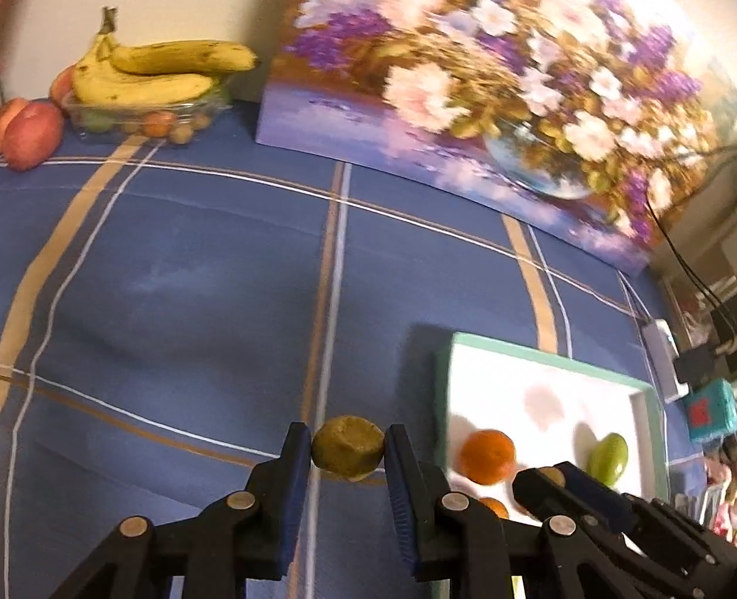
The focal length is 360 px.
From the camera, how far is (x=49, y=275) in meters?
0.187

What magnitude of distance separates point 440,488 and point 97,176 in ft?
1.179

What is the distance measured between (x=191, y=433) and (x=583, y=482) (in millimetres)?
212

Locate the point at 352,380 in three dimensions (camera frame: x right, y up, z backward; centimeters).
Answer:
(-1.0, -5.3, -22.9)

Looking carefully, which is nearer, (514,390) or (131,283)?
(131,283)

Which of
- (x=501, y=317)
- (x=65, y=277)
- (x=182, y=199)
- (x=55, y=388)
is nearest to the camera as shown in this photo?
(x=55, y=388)

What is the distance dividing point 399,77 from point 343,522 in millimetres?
367

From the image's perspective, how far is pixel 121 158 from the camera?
271 millimetres

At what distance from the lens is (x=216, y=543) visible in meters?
0.054

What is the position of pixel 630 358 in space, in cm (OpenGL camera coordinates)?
(33.5, -6.3, -36.0)

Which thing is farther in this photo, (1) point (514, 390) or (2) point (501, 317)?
(2) point (501, 317)

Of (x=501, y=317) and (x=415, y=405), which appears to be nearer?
(x=415, y=405)

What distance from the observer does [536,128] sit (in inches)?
12.90

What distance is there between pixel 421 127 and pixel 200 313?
274 mm

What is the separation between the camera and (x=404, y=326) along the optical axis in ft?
0.867

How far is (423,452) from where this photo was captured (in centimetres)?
21.8

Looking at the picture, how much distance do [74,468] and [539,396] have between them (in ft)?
1.135

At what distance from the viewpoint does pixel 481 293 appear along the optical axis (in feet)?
1.013

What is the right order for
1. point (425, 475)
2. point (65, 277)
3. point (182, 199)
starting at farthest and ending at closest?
point (182, 199) → point (65, 277) → point (425, 475)

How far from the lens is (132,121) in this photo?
277 millimetres

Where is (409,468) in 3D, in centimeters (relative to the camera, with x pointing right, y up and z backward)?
(1.1, -4.4, -8.5)

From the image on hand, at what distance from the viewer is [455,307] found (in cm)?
28.9

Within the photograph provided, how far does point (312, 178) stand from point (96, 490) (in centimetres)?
30.7
